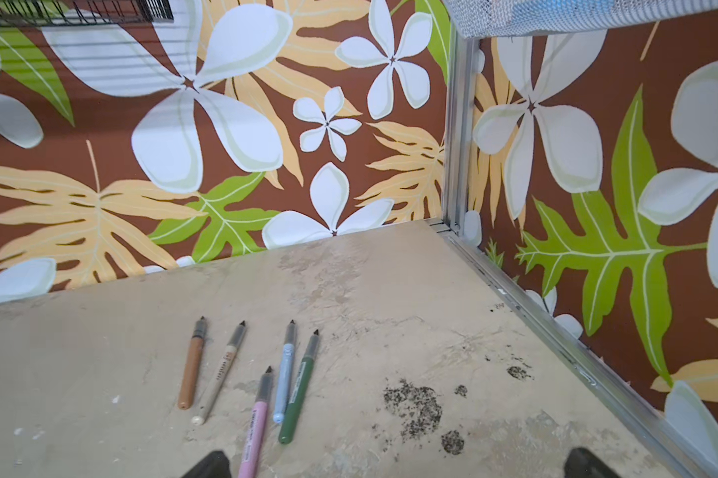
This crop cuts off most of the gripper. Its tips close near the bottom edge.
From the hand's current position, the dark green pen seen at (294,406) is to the left.
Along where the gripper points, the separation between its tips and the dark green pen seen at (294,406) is 0.149 metres.
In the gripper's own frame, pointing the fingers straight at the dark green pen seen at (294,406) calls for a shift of 0.083 metres to the left and 0.132 metres down.
